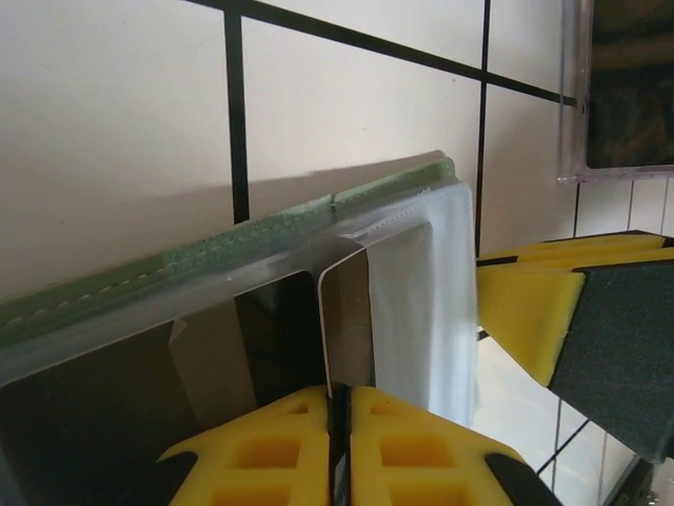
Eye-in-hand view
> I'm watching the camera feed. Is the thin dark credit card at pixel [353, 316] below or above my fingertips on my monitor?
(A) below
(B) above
(B)
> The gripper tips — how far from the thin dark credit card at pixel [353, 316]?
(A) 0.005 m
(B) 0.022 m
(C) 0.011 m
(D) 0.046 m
(B)
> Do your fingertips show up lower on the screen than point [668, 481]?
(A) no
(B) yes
(A)
